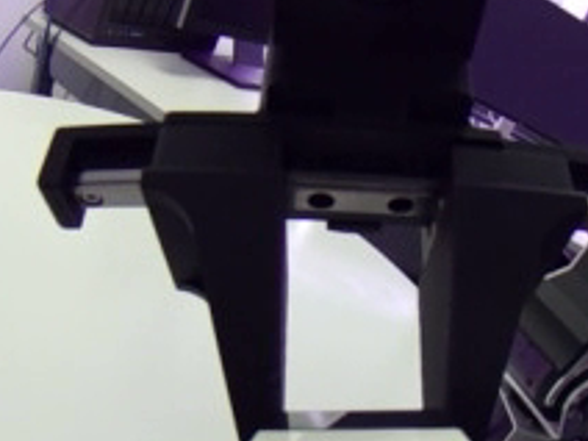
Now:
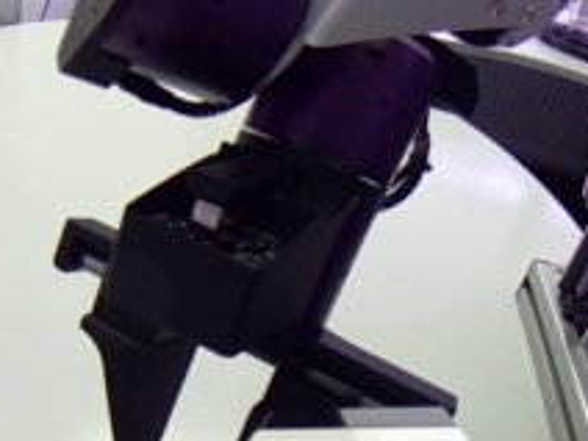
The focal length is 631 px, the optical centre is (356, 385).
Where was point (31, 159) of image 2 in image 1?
out of view
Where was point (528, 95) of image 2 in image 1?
hidden
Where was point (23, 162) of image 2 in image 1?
out of view
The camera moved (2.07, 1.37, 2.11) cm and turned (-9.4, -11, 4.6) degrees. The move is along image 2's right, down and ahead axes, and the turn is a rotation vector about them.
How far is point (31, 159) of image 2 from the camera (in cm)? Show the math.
Same point in image 1: out of view, so can't triangulate
Depth by eye ~ 46.2 cm
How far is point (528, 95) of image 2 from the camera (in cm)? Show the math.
Same point in image 1: hidden, so can't triangulate
Depth by eye ~ 201.0 cm
